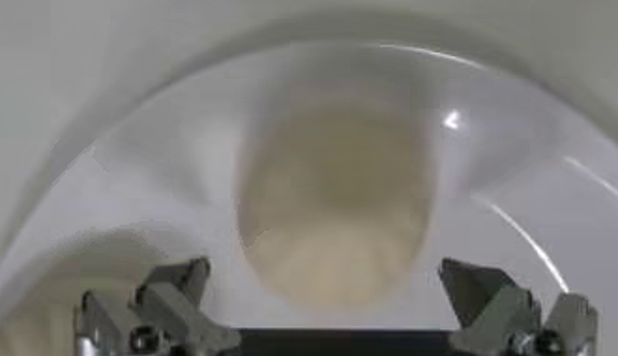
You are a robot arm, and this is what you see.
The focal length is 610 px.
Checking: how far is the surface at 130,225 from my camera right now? 10.2 inches
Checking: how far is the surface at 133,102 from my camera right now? 10.8 inches
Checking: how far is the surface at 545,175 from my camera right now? 10.7 inches
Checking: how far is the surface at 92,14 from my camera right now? 10.9 inches
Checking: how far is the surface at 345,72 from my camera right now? 10.3 inches
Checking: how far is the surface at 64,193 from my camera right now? 9.8 inches
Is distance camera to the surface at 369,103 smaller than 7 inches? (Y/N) N
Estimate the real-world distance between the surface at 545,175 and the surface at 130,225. 7.1 inches
